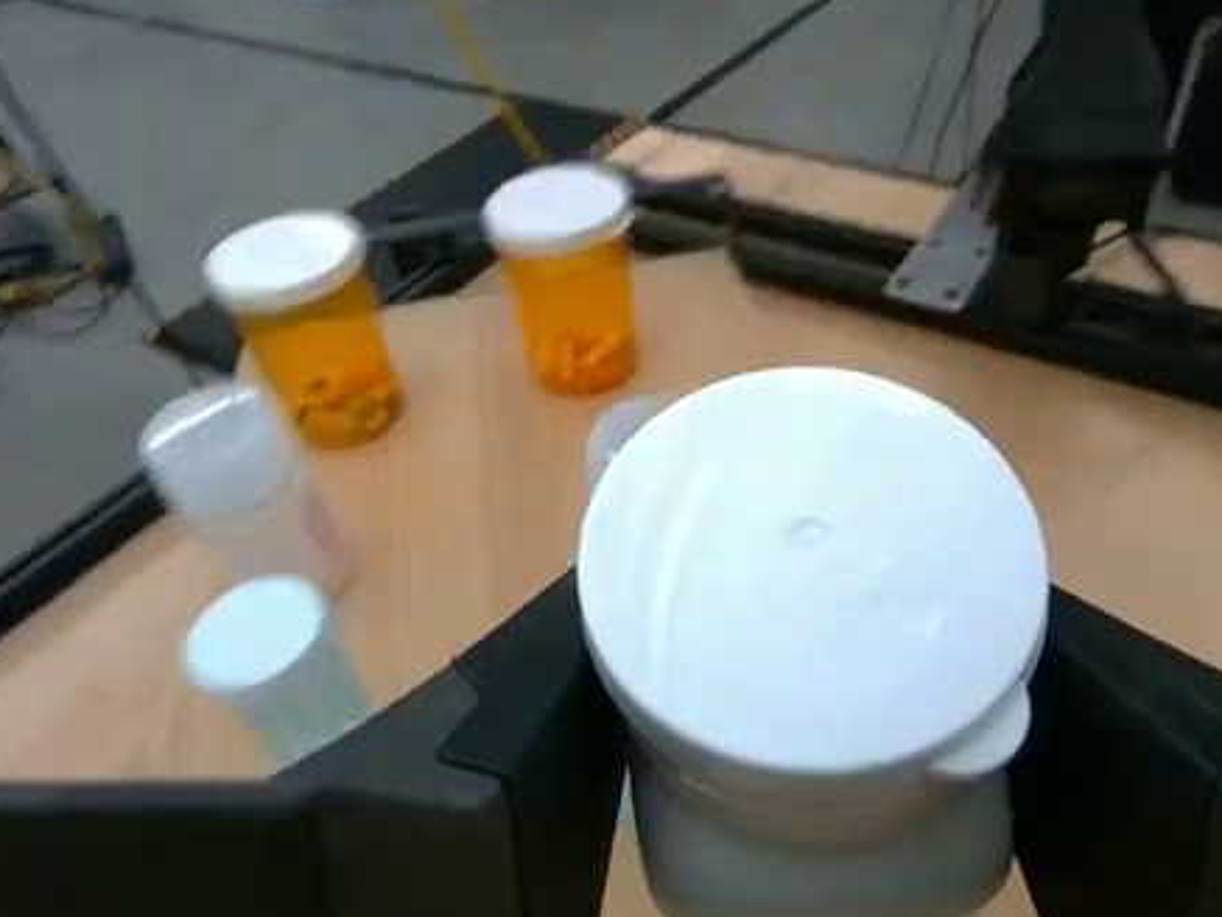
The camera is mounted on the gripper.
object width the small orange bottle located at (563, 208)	0.04 meters.
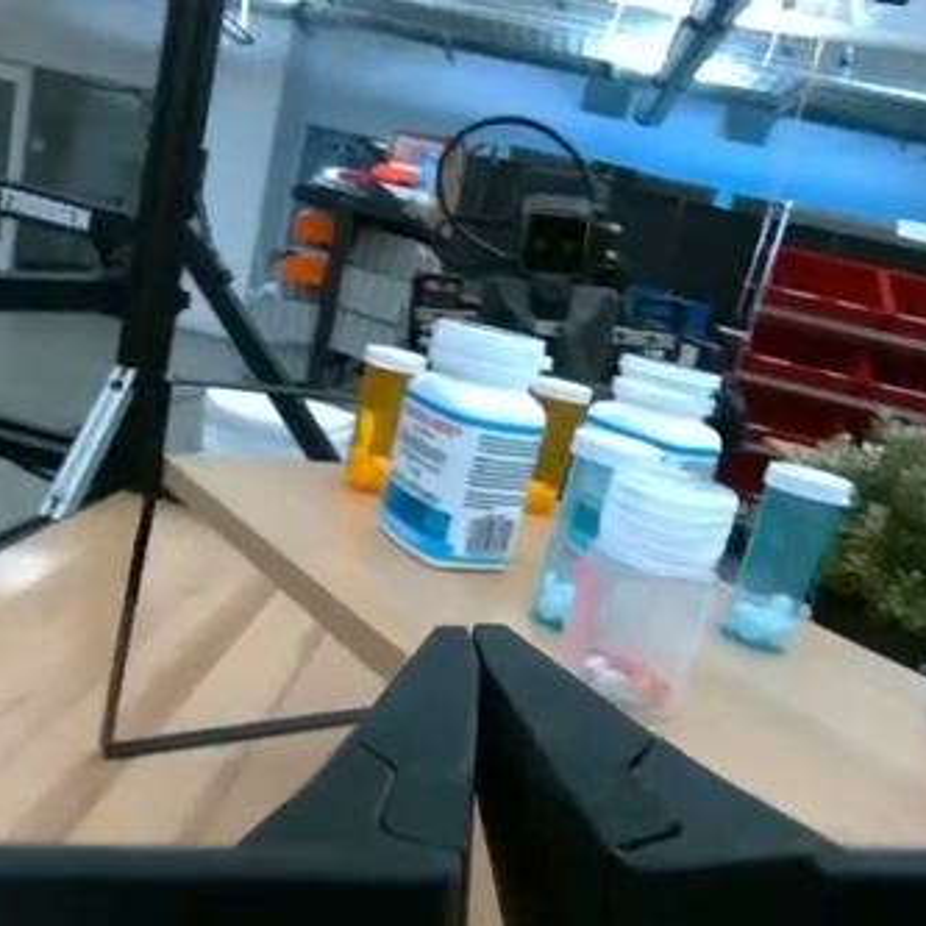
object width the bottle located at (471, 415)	0.05 meters.
